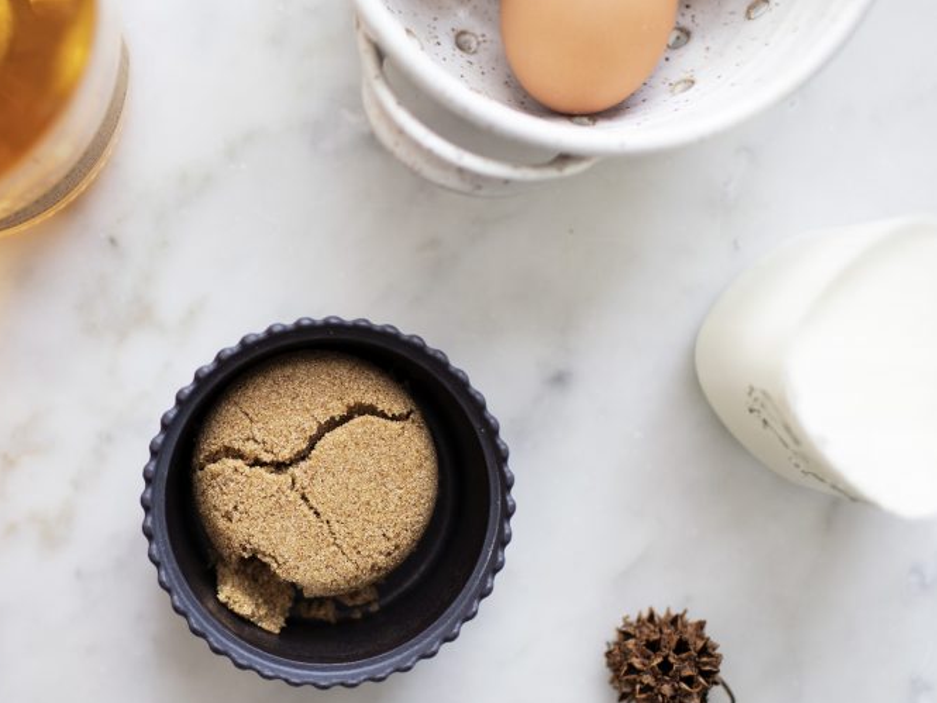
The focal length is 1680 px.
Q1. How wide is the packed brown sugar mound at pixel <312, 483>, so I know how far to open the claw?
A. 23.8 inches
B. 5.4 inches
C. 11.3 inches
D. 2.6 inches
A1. D

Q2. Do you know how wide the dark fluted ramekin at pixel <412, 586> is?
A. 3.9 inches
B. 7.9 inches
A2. A

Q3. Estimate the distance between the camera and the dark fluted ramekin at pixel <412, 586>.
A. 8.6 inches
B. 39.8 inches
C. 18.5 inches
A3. C

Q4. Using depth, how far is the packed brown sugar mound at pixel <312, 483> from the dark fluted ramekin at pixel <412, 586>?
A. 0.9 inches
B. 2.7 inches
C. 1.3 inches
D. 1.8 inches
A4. D

